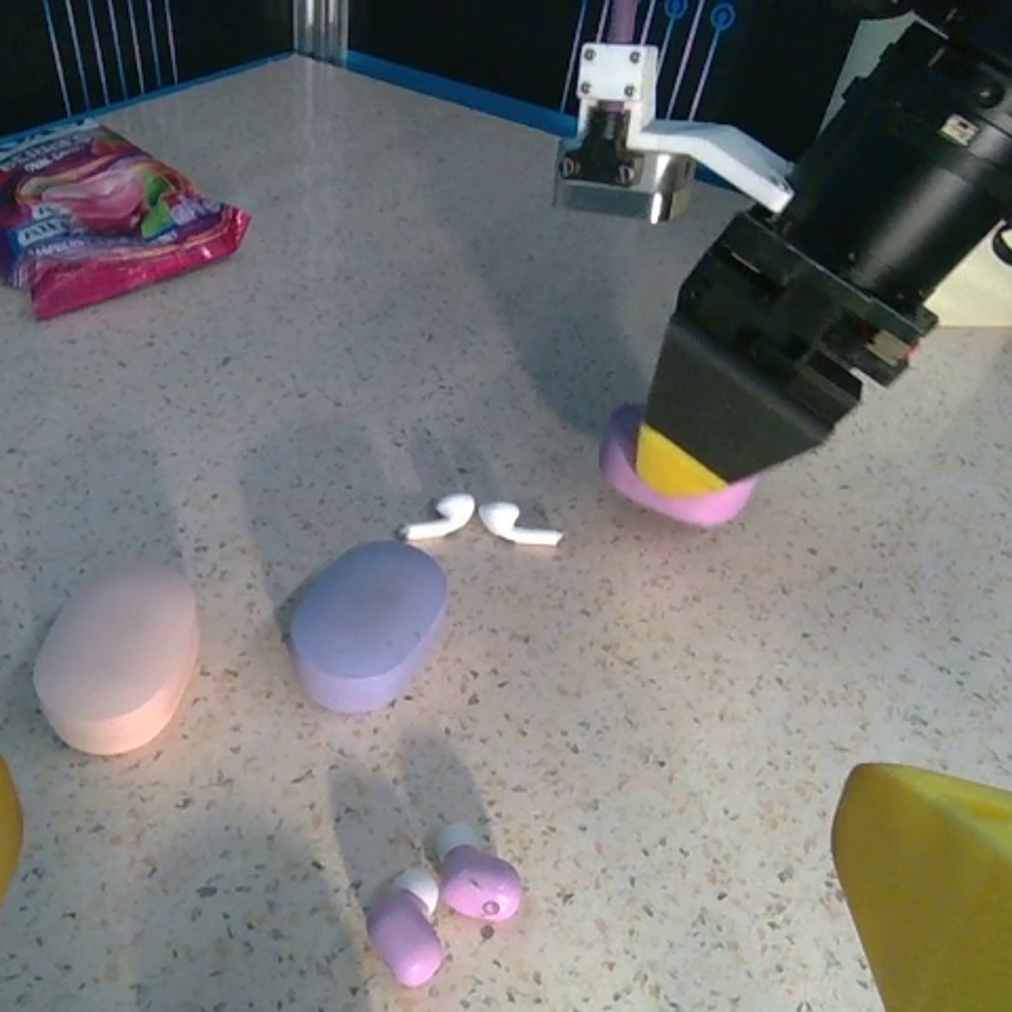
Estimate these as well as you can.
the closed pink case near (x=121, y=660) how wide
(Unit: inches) Somewhere near 1.7 inches.
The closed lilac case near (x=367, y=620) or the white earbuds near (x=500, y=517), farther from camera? My answer is the white earbuds.
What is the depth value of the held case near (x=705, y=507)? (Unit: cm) I'd estimate 29.3 centimeters.
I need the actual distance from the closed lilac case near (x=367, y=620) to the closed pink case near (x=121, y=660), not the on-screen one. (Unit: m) Looks like 0.072 meters.
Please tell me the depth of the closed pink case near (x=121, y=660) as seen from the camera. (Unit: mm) Estimated at 235 millimeters.
